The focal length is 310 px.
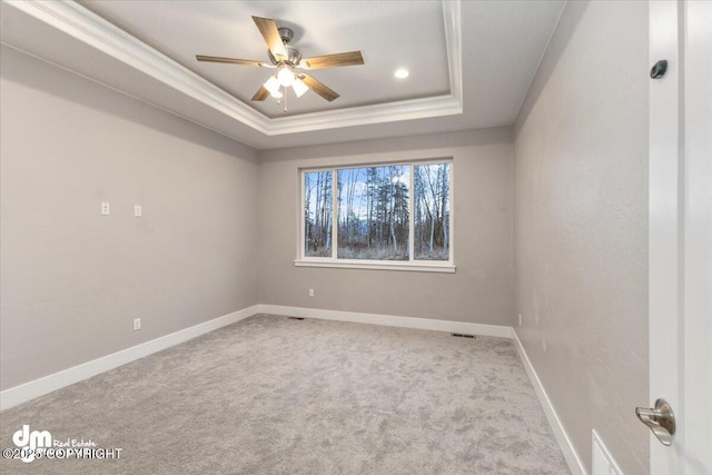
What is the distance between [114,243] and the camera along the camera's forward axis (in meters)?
2.89

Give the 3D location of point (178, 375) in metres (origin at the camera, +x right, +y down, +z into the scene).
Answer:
(-1.56, 1.22, 2.72)

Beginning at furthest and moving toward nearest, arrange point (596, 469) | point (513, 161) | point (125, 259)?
point (513, 161) → point (125, 259) → point (596, 469)

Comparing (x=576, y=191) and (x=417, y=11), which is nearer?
(x=576, y=191)

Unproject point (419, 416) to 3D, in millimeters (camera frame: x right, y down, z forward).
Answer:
(438, 1228, 2111)

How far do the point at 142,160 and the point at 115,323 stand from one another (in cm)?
161

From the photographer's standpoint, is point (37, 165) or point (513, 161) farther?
point (513, 161)

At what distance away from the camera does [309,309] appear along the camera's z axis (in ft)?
15.0

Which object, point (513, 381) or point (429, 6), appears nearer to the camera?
point (429, 6)

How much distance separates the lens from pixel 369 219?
14.8 ft

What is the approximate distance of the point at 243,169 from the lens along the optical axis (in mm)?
4516

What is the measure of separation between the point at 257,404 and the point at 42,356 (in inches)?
68.4

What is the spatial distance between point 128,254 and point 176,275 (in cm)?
58

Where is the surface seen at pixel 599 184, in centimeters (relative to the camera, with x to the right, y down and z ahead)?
(104, -23, 132)

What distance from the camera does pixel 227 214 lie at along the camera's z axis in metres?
4.24

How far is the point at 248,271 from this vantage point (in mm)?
4645

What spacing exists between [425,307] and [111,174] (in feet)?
12.2

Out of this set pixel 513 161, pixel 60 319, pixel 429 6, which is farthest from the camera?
pixel 513 161

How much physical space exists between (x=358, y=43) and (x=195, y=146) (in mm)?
2368

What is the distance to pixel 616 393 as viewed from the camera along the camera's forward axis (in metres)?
1.17

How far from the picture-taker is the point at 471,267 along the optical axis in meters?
3.87

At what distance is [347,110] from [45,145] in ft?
9.14

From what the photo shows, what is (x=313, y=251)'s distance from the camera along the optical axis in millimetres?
4785
